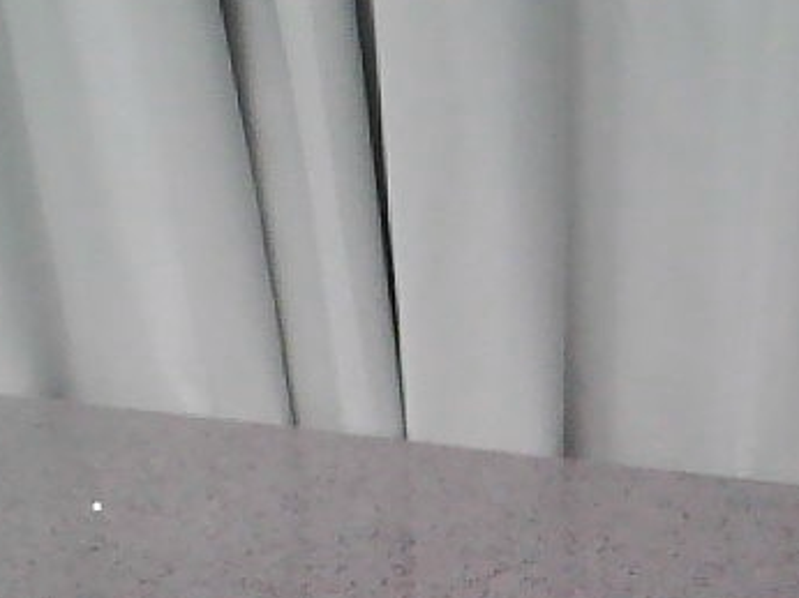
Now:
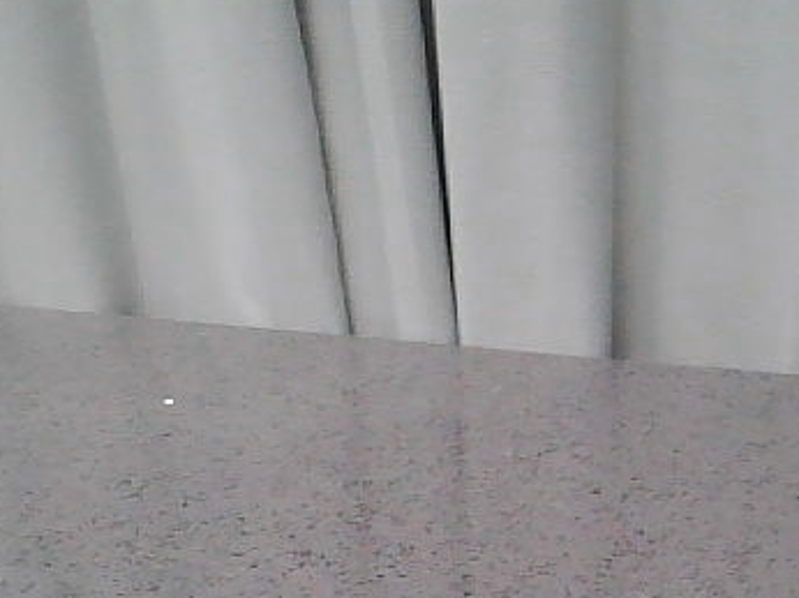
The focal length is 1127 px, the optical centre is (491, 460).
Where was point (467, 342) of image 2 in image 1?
[414, 437]
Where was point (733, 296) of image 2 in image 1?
[688, 397]
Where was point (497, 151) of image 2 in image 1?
[445, 245]
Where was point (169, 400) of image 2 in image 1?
[97, 505]
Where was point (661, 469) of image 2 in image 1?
[616, 594]
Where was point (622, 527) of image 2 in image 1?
out of view
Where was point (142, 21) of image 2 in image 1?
[73, 99]
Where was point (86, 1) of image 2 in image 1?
[14, 75]
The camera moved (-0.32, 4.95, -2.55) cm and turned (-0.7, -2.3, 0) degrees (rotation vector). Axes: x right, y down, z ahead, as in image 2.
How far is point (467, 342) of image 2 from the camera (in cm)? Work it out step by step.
Match in image 1: (414, 437)
Lens distortion: small
With the camera's turn undone = (414, 437) rotated by (0.7, 2.3, 0) degrees = (459, 423)
Parallax in y = 423 - 342 = 81 px
Pixels from centre = 423 - 460 = -37 px
Depth = (focal length * move down - pixels from centre * move ahead) / parallax = (1127 * 4.95 - (-37) * (-2.55)) / 81 = (5578.65 - 94.35) / 81 = 5484.3 / 81 = 67.7 cm
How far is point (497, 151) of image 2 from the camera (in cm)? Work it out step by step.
Match in image 1: (445, 245)
Lens distortion: small
With the camera's turn undone = (445, 245) rotated by (0.7, 2.3, 0) degrees = (490, 231)
Parallax in y = 231 - 151 = 80 px
Pixels from centre = 231 - 460 = -229 px
Depth = (focal length * move down - pixels from centre * move ahead) / parallax = (1127 * 4.95 - (-229) * (-2.55)) / 80 = (5578.65 - 583.95) / 80 = 4994.7 / 80 = 62.4 cm
